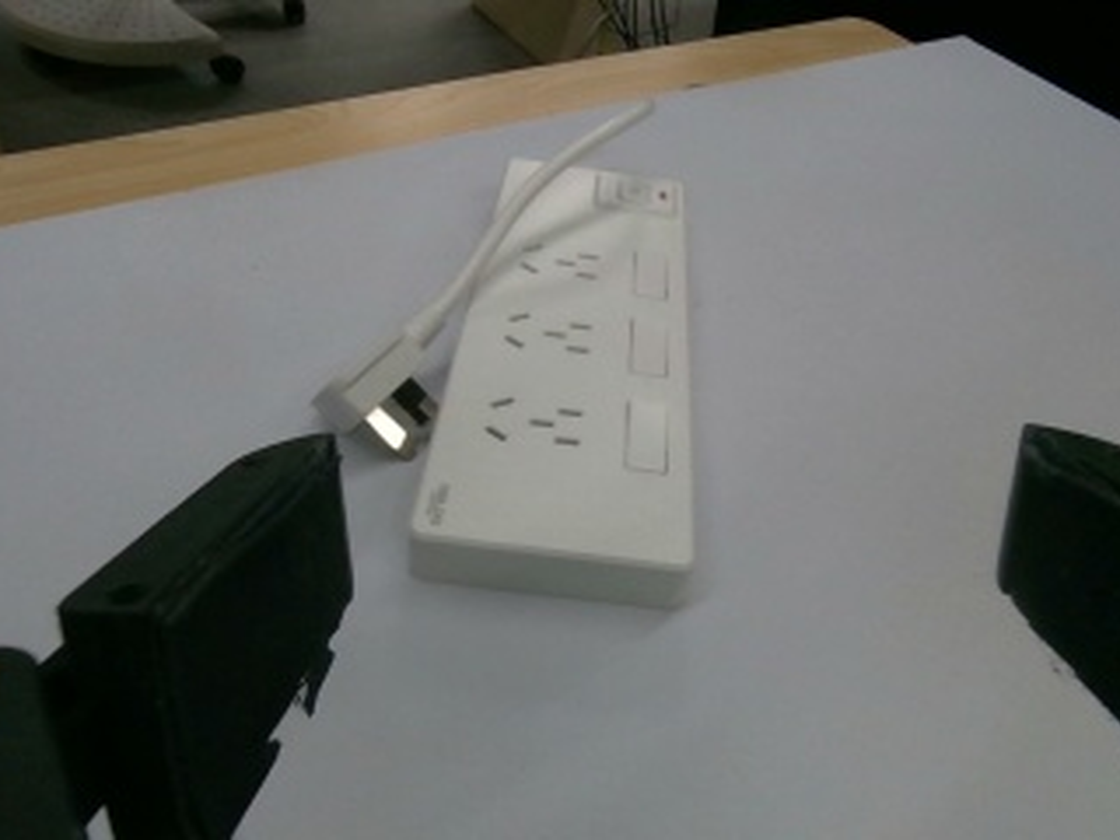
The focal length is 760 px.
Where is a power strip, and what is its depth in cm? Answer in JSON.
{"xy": [554, 484], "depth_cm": 23.9}
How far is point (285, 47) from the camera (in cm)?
183.4
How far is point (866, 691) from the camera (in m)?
0.23
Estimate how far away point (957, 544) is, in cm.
27.4
